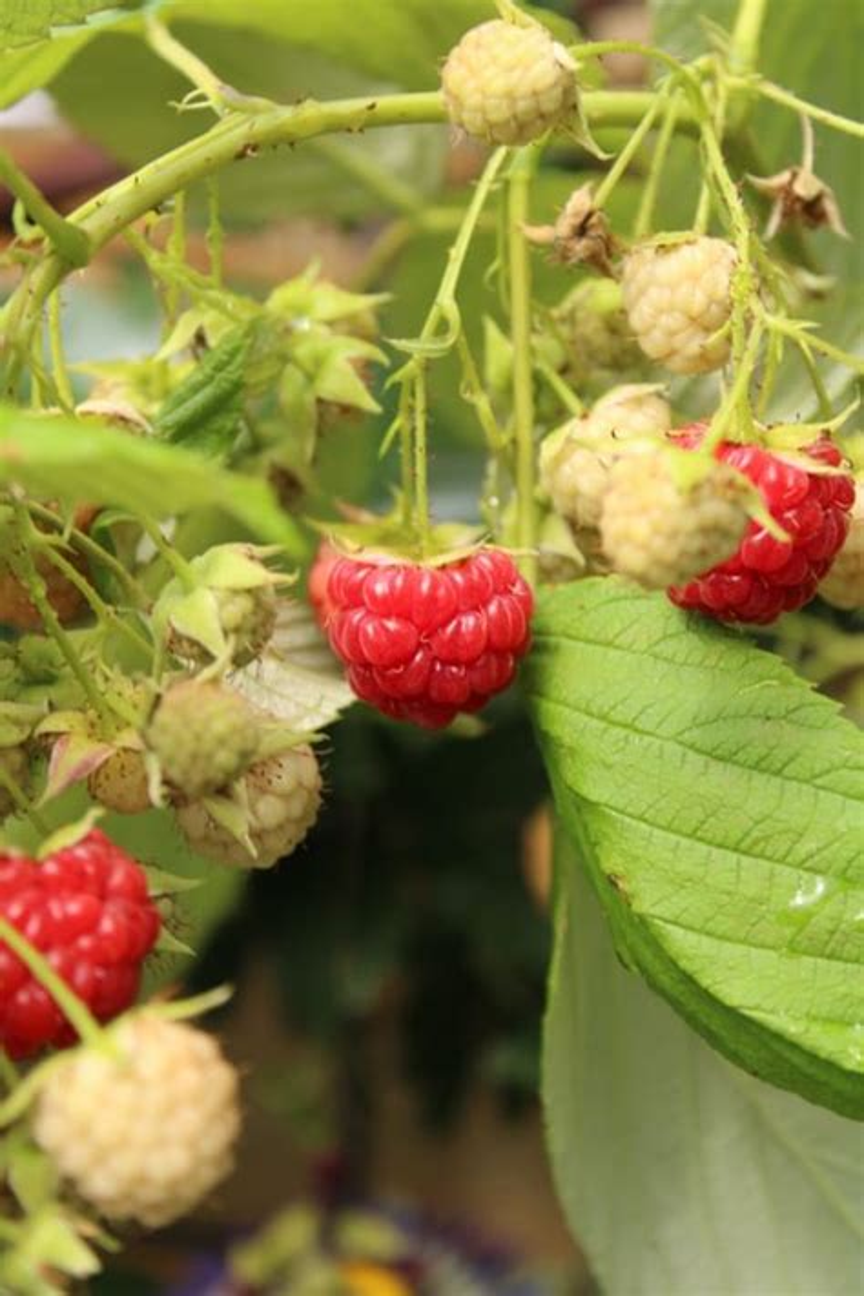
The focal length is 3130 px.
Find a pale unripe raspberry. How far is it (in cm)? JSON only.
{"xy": [143, 1120], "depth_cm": 25.5}
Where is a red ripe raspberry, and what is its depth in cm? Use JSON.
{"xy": [429, 633], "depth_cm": 31.0}
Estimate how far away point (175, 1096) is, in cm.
25.6
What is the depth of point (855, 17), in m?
0.404
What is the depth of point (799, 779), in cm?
30.7
